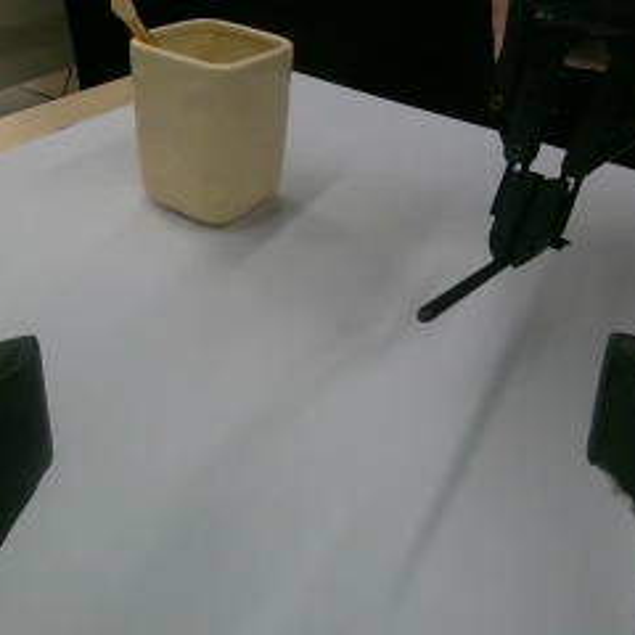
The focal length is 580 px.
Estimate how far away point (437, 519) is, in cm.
24.1
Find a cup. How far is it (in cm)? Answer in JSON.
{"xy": [212, 75], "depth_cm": 32.3}
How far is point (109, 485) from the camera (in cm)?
24.2
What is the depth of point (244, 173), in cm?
37.7
